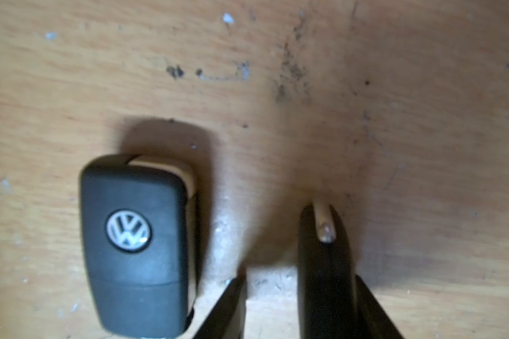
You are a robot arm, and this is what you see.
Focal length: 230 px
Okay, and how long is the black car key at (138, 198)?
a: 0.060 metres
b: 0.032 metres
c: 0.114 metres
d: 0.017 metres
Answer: a
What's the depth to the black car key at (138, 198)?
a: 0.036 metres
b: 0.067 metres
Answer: b
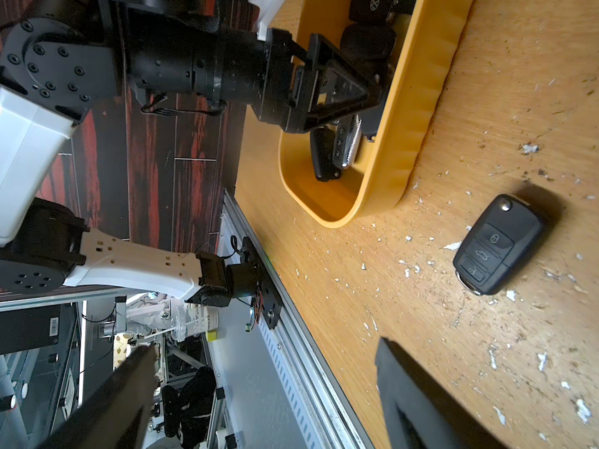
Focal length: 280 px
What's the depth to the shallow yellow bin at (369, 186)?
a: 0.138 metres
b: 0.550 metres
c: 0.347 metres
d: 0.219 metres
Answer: d
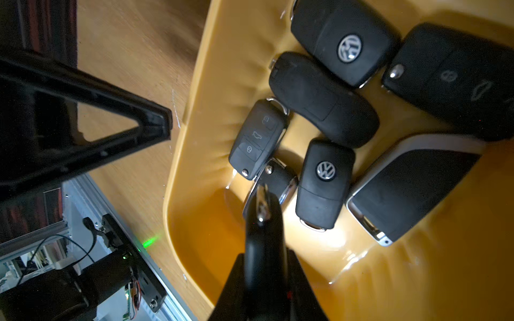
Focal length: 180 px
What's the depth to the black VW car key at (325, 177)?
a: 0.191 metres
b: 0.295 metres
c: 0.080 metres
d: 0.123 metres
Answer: d
